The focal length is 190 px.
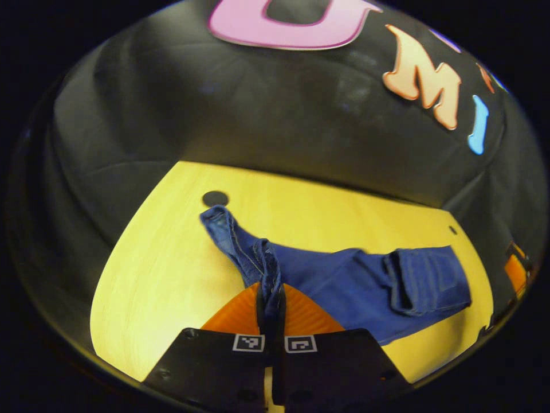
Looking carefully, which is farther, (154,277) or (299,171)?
(299,171)

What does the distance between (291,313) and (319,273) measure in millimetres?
149

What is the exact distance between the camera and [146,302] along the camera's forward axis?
0.15m

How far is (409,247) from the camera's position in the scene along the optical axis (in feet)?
1.10

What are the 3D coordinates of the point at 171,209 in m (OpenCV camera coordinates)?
(-0.186, 0.004, 0.290)

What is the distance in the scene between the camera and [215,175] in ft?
1.33

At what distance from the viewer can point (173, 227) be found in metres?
0.26

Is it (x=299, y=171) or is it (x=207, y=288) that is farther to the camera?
(x=299, y=171)

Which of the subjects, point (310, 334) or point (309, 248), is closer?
point (310, 334)

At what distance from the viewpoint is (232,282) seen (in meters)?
0.21

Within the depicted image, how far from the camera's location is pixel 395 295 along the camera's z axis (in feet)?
0.67

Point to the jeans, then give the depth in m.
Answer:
(368, 281), 0.227 m

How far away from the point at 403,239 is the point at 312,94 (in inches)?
16.19

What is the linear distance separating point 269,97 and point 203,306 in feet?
1.26

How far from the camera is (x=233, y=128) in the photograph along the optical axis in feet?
1.10

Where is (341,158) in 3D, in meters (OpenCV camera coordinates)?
(0.158, -0.130, 0.405)

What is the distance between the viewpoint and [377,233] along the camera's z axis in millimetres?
355

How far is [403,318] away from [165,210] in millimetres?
441
